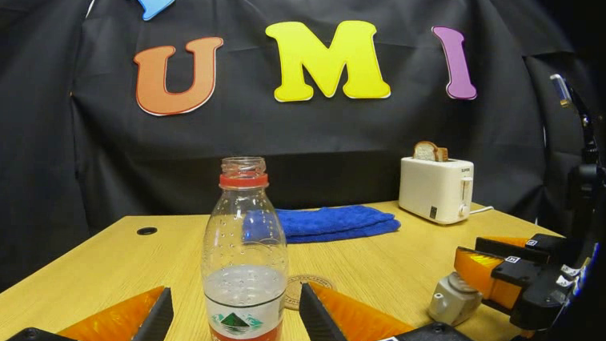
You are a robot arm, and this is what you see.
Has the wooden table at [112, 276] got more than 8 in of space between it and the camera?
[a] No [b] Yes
b
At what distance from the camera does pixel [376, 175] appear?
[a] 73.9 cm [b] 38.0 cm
a
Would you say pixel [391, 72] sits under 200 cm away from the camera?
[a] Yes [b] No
a
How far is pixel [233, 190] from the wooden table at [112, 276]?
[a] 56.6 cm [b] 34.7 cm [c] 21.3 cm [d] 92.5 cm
b
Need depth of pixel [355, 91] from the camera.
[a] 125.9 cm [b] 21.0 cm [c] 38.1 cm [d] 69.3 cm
d
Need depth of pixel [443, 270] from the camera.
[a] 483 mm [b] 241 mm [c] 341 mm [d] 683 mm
c
